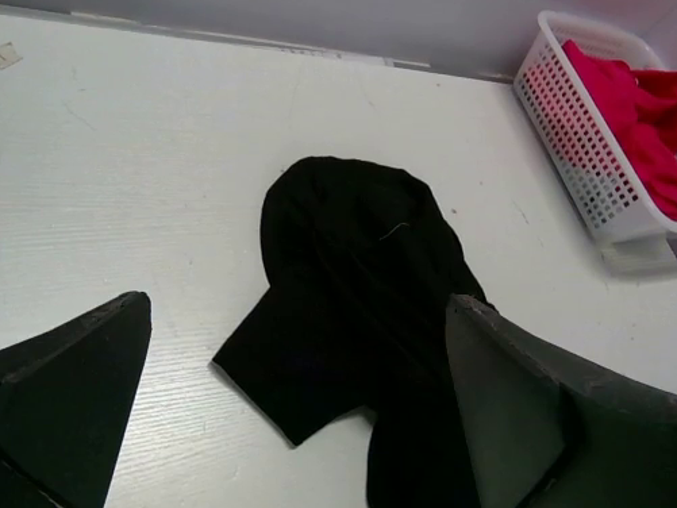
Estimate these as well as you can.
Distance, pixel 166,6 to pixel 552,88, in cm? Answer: Approx. 50.2 centimetres.
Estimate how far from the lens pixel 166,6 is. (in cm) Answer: Approx. 54.6 centimetres.
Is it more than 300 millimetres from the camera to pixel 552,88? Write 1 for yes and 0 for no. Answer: 1
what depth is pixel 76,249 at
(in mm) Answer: Approx. 393 millimetres.
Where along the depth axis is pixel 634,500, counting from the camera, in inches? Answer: Approx. 2.5 inches.
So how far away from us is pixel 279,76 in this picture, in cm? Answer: Approx. 58.1 centimetres.
